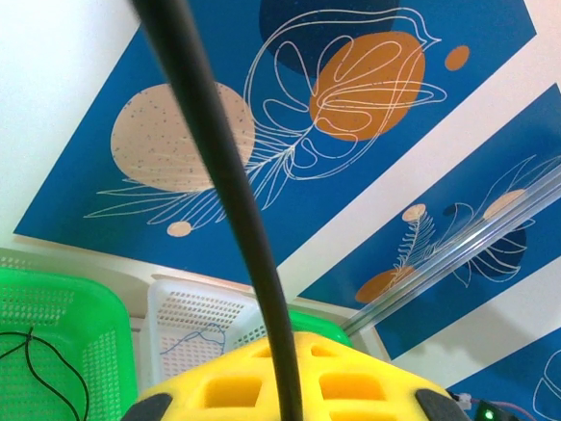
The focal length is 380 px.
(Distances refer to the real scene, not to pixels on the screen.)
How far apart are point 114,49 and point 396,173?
0.46 m

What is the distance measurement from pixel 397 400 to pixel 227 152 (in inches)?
1.92

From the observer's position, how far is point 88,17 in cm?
33.7

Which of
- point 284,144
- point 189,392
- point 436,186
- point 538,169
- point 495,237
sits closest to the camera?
point 189,392

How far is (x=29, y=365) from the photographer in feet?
1.64

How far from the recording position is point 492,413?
54.1 centimetres

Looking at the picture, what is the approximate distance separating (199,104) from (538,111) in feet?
2.47

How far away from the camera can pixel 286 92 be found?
1.489 feet

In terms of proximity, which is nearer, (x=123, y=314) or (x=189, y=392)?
(x=189, y=392)

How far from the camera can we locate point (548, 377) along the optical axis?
71.6cm

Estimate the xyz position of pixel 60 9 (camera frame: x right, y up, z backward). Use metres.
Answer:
(-0.190, 0.173, -0.326)

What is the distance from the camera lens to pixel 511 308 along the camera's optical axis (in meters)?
0.79

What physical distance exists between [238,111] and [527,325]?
73.2cm

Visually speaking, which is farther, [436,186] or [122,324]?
[436,186]

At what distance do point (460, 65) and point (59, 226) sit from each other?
577 millimetres

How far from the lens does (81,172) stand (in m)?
0.45

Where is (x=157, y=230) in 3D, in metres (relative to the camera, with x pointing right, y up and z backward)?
(-0.181, -0.030, -0.558)

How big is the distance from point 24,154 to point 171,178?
0.16 meters

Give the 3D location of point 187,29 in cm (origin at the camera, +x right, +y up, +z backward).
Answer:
(-0.9, 1.8, -3.7)

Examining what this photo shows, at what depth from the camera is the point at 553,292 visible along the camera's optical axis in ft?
2.46

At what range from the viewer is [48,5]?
1.055 ft

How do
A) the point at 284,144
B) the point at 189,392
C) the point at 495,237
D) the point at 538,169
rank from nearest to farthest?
1. the point at 189,392
2. the point at 284,144
3. the point at 538,169
4. the point at 495,237

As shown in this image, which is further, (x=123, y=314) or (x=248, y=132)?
(x=123, y=314)
